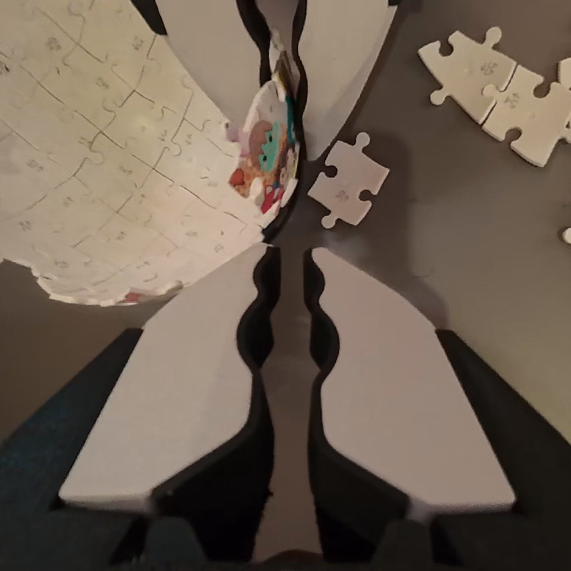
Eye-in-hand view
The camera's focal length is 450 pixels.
Compute the depth of the spot at pixel (358, 117) in camera coordinates.
Answer: 7.7 in.
Compute the depth of the spot at pixel (24, 203) in camera coordinates.
Answer: 7.1 in.
Compute the depth of the spot at pixel (561, 269) in camera coordinates.
Answer: 6.4 in.
Compute the depth of the spot at pixel (1, 61) in camera coordinates.
Answer: 6.9 in.
